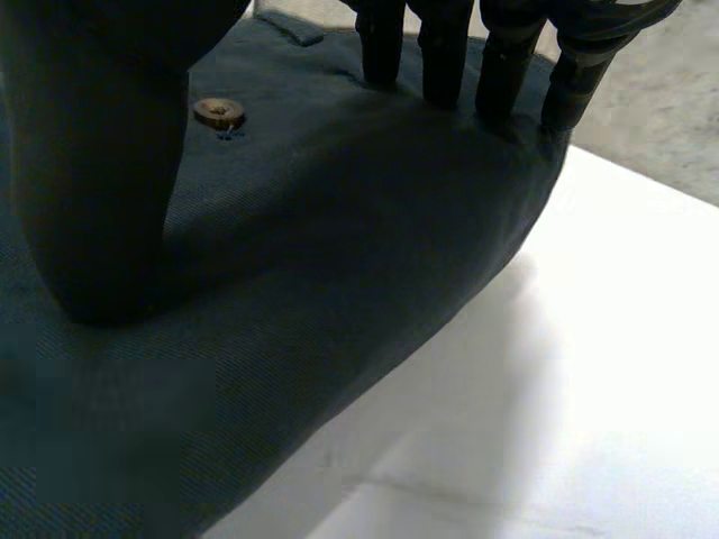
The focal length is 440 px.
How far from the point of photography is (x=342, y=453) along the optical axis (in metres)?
0.14

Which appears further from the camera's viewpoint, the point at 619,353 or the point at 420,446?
the point at 619,353

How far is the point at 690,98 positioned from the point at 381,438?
1.684 ft

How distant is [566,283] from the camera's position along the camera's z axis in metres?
0.25

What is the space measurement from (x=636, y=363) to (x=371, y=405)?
0.442 feet

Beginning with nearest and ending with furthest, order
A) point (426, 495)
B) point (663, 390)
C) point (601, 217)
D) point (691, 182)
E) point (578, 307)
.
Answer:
point (426, 495)
point (663, 390)
point (578, 307)
point (601, 217)
point (691, 182)

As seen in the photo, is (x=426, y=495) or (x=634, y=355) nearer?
(x=426, y=495)

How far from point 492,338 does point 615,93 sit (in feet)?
1.46

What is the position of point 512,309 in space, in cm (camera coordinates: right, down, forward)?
(7.7, 2.1, 21.7)

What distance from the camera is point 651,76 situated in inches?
18.56

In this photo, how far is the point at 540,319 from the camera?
215 mm

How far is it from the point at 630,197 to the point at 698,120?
0.13 metres

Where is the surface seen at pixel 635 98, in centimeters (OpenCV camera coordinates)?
(31.0, -18.6, 48.6)

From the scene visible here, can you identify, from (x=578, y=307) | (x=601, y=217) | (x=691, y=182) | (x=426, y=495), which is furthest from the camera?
(x=691, y=182)

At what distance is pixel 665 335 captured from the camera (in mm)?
228

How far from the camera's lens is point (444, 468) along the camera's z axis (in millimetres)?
139

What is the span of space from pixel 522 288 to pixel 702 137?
380 mm

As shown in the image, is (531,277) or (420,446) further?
(531,277)

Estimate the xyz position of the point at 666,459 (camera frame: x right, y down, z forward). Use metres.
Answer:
(0.114, 0.071, 0.161)

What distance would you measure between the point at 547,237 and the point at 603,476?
0.17 meters

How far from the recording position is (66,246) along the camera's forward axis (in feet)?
0.24

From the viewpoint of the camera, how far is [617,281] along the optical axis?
10.44 inches

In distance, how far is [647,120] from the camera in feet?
1.59
